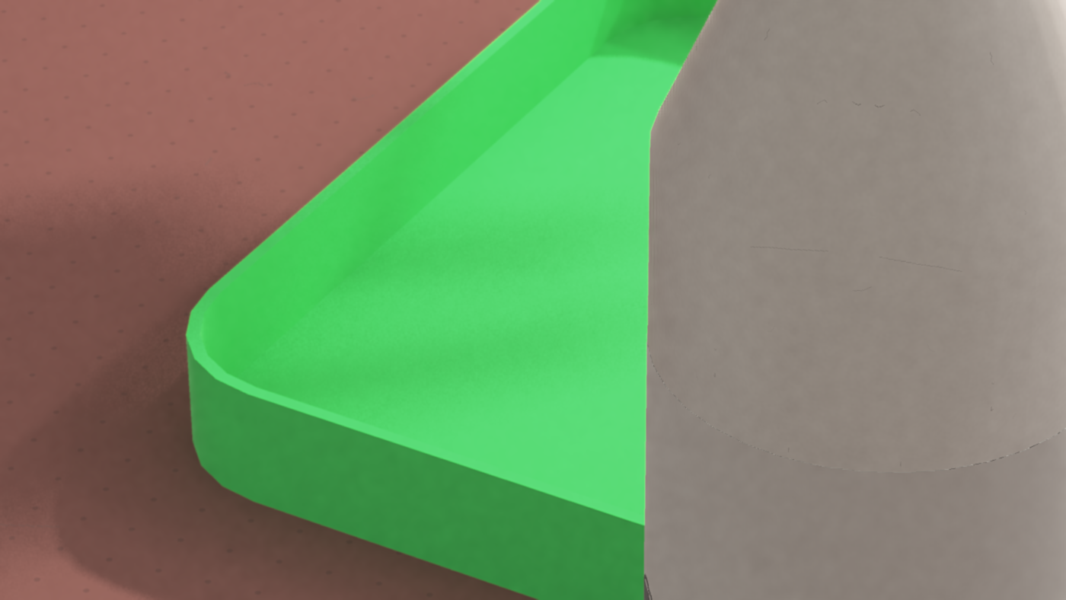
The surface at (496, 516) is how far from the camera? 33.5 inches or so.
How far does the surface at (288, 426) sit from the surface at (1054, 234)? roughly 11.0 inches
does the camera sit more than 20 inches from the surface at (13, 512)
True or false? true
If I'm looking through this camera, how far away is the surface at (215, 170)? Maybe 39.3 inches.
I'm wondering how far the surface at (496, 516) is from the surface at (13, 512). It comes to 4.3 inches.
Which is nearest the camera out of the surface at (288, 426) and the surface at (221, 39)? Pretty sure it's the surface at (288, 426).
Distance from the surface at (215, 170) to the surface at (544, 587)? Best guess: 7.4 inches.
